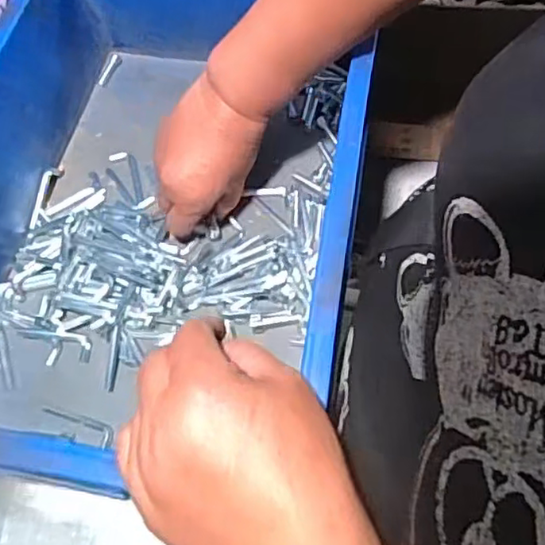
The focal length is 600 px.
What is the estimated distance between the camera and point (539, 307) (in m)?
0.178

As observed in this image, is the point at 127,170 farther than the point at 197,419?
Yes

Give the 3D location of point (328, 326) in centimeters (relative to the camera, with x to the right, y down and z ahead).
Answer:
(3.0, 2.6, 34.2)

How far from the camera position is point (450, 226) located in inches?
8.41

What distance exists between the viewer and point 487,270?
193 mm

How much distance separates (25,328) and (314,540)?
321mm

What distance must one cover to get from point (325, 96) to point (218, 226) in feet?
0.520

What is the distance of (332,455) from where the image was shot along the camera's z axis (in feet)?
0.911

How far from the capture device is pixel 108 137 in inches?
22.03

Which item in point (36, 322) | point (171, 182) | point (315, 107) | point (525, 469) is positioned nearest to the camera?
point (525, 469)

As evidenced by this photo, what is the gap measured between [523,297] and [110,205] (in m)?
0.420

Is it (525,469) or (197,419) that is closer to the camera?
(525,469)

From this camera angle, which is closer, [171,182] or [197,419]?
[197,419]

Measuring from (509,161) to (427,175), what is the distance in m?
0.597

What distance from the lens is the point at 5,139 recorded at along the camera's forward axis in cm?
48.4

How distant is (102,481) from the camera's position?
32.0cm

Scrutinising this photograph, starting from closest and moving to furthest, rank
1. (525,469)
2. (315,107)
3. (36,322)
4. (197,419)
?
1. (525,469)
2. (197,419)
3. (36,322)
4. (315,107)

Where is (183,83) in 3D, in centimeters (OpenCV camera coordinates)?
(-9.0, -18.9, 57.6)

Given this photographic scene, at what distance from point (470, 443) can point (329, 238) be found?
19.4 cm

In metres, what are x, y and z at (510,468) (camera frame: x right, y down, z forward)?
(0.063, 0.049, 0.174)

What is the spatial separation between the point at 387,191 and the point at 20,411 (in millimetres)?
485

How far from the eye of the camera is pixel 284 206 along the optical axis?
51.7 centimetres

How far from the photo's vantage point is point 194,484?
269 millimetres
